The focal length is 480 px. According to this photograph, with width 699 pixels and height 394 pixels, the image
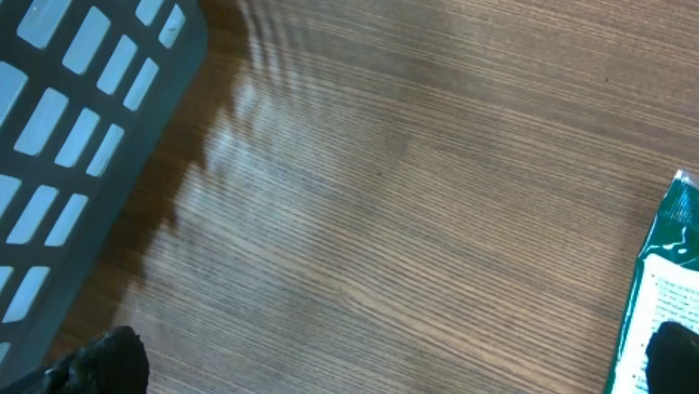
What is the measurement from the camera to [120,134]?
25.1 cm

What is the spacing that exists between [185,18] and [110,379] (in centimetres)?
22.4

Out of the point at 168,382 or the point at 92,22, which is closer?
the point at 92,22

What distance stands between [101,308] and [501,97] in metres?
0.256

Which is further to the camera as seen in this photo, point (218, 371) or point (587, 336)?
point (218, 371)

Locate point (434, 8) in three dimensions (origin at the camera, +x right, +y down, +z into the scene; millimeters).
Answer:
(53, -116, 289)

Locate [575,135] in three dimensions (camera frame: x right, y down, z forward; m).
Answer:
(0.127, -0.034, 0.257)

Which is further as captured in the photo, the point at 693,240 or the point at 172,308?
the point at 172,308

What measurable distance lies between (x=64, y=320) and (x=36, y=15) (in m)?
0.179

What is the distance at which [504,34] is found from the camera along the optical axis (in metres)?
0.277

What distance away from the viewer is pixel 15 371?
10.06 inches

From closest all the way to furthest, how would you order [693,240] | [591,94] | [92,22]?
[92,22]
[693,240]
[591,94]

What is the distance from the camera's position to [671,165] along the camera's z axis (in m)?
0.244

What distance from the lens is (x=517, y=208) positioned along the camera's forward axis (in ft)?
0.835

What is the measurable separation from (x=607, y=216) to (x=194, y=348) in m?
0.234

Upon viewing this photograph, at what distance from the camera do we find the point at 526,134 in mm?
262

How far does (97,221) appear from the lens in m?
0.272

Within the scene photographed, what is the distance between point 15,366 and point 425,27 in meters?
0.281

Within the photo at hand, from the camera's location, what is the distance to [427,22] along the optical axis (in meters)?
0.288

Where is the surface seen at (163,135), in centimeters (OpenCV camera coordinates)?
(-11.1, -3.7, 30.2)

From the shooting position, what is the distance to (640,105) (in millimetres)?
254

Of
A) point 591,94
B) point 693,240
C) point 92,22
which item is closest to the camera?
point 92,22

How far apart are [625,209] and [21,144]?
278 millimetres
